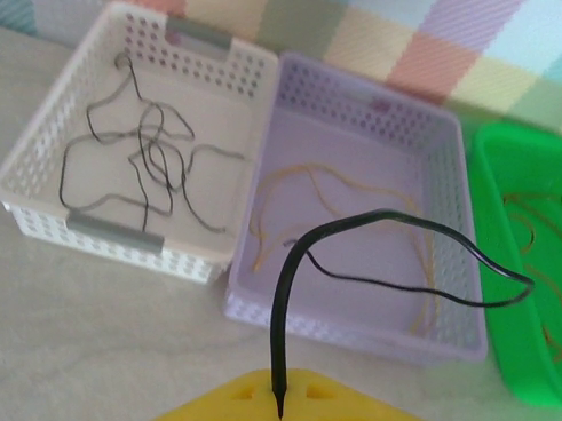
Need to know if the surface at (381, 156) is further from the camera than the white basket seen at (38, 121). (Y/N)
Y.

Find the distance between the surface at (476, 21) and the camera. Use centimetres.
51 cm.

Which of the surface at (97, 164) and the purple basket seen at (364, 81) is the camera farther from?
The purple basket seen at (364, 81).

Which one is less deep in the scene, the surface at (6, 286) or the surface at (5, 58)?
The surface at (6, 286).

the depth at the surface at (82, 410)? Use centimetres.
36 cm.

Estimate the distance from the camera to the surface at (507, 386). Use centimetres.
50 cm.

